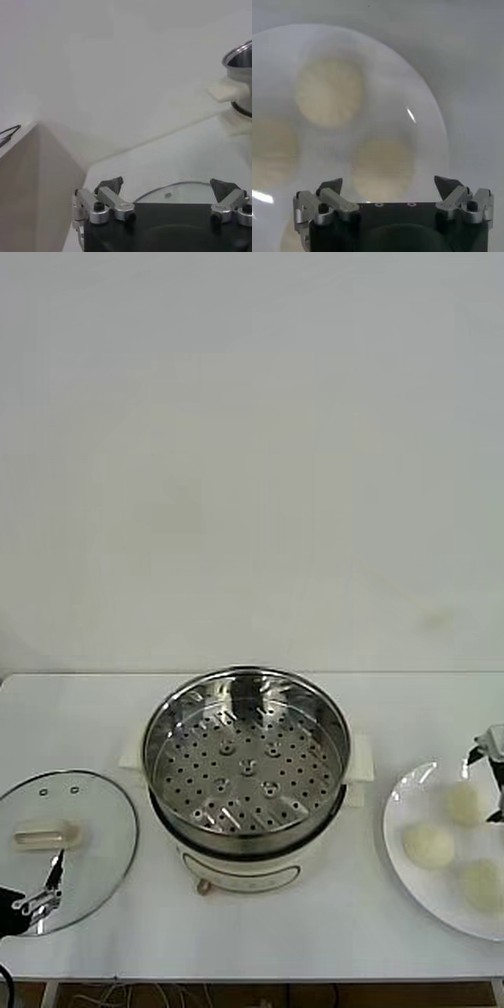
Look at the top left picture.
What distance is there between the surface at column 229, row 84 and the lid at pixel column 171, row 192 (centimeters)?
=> 24.7 cm
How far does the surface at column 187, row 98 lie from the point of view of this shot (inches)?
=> 26.2 in
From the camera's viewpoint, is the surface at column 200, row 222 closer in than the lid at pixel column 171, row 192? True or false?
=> True
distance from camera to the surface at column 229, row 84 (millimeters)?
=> 311 mm
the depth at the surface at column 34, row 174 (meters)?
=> 0.787 m
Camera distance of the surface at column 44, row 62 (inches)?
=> 25.8 in
